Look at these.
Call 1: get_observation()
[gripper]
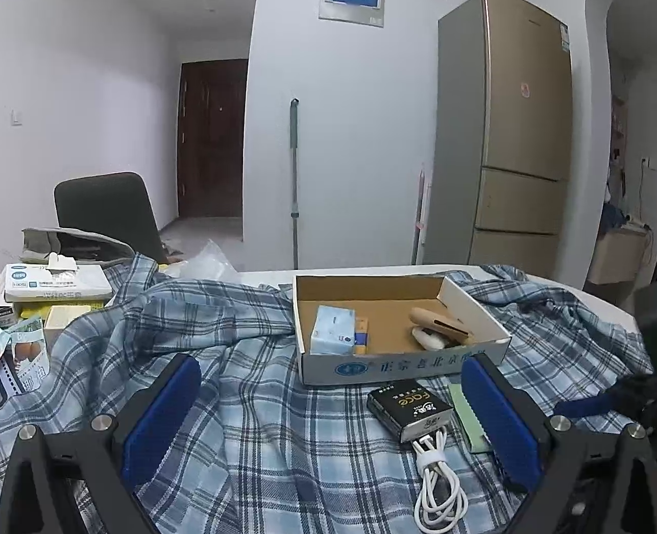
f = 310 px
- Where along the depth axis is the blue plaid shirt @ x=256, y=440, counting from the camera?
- Looks like 23 cm.
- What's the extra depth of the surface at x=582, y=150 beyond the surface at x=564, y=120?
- Looks like 17 cm.
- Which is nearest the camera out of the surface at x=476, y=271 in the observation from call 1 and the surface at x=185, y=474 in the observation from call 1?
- The surface at x=185, y=474 in the observation from call 1, it seems.
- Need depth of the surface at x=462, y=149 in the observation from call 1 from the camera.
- 121 cm.
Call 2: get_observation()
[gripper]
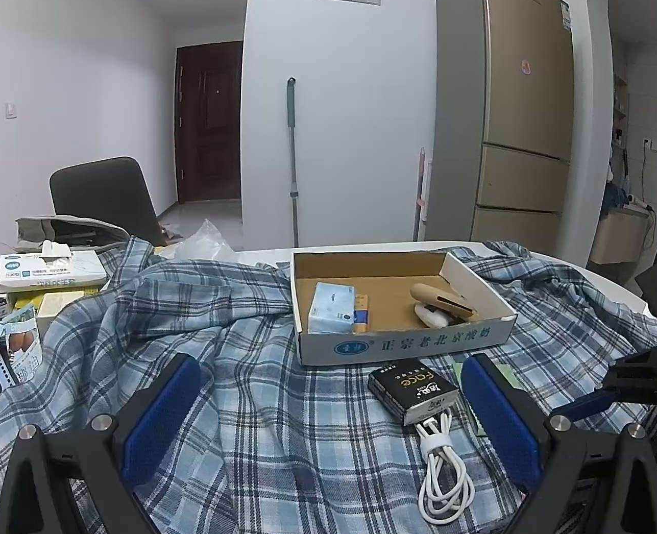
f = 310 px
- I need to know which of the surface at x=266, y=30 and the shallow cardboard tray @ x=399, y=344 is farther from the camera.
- The surface at x=266, y=30 is the farther one.
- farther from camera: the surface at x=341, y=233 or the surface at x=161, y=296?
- The more distant is the surface at x=341, y=233.
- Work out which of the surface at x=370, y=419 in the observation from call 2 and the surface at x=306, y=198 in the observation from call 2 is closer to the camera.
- The surface at x=370, y=419 in the observation from call 2 is closest.
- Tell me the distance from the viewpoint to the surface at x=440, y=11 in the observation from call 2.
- Close to 111 cm.
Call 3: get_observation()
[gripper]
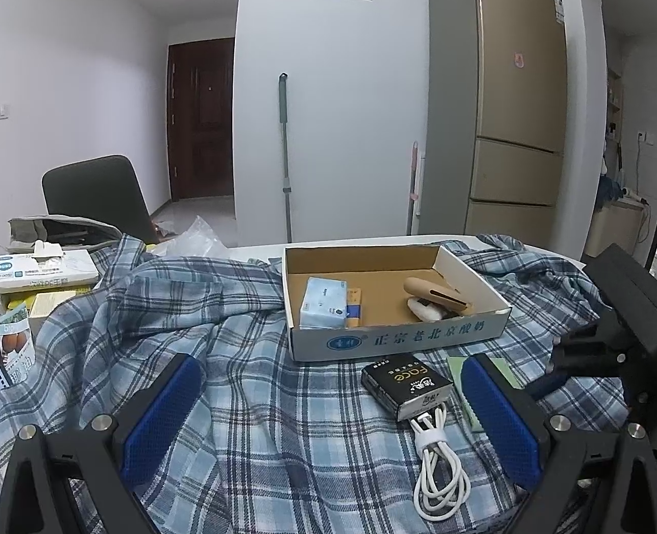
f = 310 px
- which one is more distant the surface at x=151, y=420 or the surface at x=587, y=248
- The surface at x=587, y=248 is deeper.
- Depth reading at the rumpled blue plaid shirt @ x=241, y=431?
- That's 21 cm.
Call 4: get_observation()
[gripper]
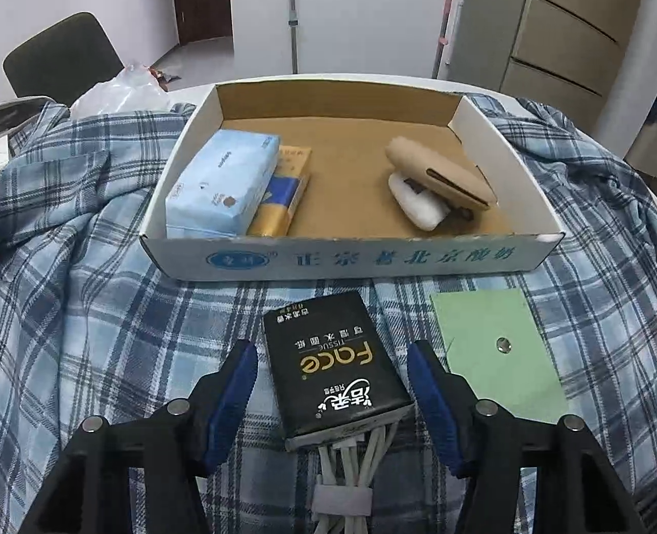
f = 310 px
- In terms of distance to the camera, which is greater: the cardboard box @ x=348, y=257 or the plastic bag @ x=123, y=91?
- The plastic bag lies farther out.
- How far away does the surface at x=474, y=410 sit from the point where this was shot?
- 7 cm from the camera.
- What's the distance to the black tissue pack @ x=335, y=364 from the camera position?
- The depth is 12 cm.
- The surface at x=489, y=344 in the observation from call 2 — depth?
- About 31 cm from the camera.
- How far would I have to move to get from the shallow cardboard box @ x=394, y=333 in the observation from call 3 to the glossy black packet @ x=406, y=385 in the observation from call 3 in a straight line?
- Estimated: 6 cm.
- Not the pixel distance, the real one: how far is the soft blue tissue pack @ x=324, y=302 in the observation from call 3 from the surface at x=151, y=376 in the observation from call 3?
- roughly 18 cm
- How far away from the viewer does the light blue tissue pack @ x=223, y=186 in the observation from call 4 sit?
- 15 cm, roughly.
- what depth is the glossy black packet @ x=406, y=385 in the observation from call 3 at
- Approximately 22 cm.
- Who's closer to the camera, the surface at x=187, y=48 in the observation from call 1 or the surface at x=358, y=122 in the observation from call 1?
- I'd say the surface at x=358, y=122 in the observation from call 1.
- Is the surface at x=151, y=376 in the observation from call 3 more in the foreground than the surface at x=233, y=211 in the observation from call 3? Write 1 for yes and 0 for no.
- 1
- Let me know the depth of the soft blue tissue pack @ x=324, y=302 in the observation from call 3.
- 30 cm or so.
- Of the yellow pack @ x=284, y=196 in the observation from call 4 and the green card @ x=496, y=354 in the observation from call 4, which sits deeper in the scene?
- The yellow pack lies farther out.
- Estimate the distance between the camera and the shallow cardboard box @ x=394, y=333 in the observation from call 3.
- It's roughly 28 cm from the lens.
